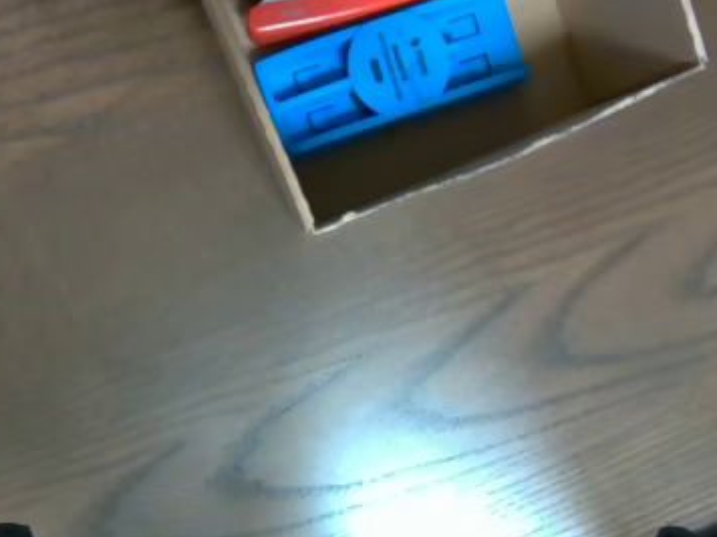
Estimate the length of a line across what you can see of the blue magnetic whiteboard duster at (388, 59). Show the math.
Physical size ≈ 5.1 cm
Edges: (375, 20), (408, 116)
Apparent size = sqrt((408 - 375)^2 + (116 - 20)^2) = 102 px
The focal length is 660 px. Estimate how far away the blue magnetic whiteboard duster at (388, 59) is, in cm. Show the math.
Depth = focal length * physical size / apparent size = 660 * 5.1 / 102 = 33.0 cm
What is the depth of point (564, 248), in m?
0.39
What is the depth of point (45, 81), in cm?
35.2
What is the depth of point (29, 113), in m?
0.35
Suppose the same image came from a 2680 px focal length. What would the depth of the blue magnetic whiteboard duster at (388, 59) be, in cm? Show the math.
Depth = focal length * physical size / apparent size = 2680 * 5.1 / 102 = 134.0 cm
